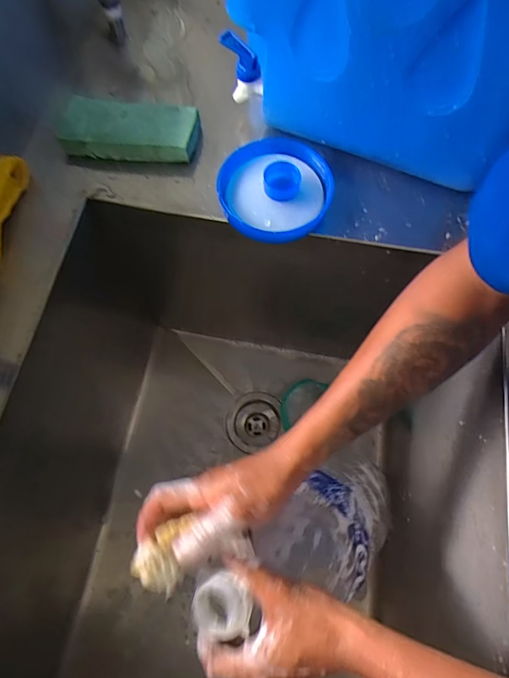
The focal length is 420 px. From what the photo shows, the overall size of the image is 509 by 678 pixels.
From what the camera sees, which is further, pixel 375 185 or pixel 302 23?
pixel 375 185

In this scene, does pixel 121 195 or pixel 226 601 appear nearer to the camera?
pixel 226 601

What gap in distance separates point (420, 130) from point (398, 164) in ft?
0.173

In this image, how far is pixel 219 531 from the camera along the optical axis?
327 mm

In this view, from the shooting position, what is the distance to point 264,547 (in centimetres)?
37.3

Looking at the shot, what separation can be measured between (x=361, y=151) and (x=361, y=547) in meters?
0.427

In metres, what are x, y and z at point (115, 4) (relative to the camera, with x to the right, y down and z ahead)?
(-0.166, -0.401, 0.499)

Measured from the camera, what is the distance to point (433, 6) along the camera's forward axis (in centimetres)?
31.0

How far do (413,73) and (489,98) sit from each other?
6.9 cm

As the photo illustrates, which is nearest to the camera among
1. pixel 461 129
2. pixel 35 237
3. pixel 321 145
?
pixel 461 129

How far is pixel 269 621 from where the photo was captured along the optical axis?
33.4 centimetres

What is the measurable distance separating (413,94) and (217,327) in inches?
19.91

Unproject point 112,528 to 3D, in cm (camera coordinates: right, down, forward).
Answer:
(-23.5, 31.4, 68.8)

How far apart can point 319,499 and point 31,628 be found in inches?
21.50

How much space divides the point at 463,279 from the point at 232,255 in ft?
1.007

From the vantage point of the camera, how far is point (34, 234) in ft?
1.433

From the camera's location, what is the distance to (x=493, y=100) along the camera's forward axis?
0.365m

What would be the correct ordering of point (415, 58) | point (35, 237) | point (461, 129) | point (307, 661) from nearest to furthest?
point (307, 661)
point (415, 58)
point (461, 129)
point (35, 237)

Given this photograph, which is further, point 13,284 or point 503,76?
point 13,284

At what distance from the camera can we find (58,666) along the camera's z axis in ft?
2.057

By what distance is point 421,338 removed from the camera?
33.4 cm

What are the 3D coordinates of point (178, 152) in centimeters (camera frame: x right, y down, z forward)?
(-8.6, -21.0, 46.9)

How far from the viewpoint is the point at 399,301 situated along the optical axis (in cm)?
36.1
